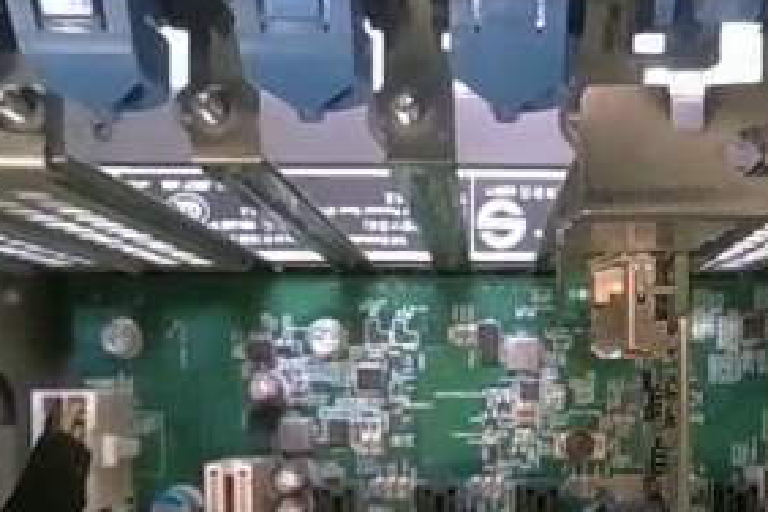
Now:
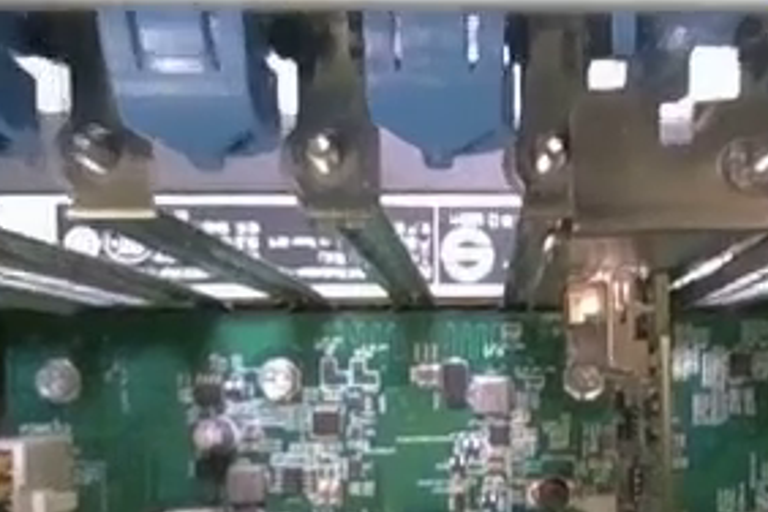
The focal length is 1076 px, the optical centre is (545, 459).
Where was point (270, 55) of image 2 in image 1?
[365, 23]
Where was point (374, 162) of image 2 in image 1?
[449, 117]
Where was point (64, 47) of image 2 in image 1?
[184, 16]
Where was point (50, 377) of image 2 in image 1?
[114, 334]
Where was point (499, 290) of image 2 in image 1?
[530, 256]
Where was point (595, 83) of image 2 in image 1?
[639, 50]
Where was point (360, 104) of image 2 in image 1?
[440, 66]
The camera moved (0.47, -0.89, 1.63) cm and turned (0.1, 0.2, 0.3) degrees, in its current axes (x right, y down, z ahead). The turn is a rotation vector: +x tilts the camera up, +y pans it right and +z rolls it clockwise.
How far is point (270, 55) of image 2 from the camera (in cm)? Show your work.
In image 1: (365, 23)
Lens distortion: small
With the camera's turn undone = (365, 23) rotated by (-0.1, -0.2, -0.3) degrees = (359, 26)
Parallax in x = 359 - 270 = 89 px
Pixels from centre = 359 - 545 = -186 px
Depth = (focal length · move right - pixels from centre · move ahead) / parallax = (1076 · 0.47 - (-186) · 1.63) / 89 = (505.72 - (-303.18)) / 89 = 808.9 / 89 = 9.1 cm
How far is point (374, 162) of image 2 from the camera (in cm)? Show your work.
In image 1: (449, 117)
Lens distortion: small
With the camera's turn undone = (449, 117) rotated by (-0.1, -0.2, -0.3) degrees = (443, 119)
Parallax in x = 443 - 374 = 69 px
Pixels from centre = 443 - 545 = -102 px
Depth = (focal length · move right - pixels from centre · move ahead) / parallax = (1076 · 0.47 - (-102) · 1.63) / 69 = (505.72 - (-166.26)) / 69 = 671.98 / 69 = 9.7 cm
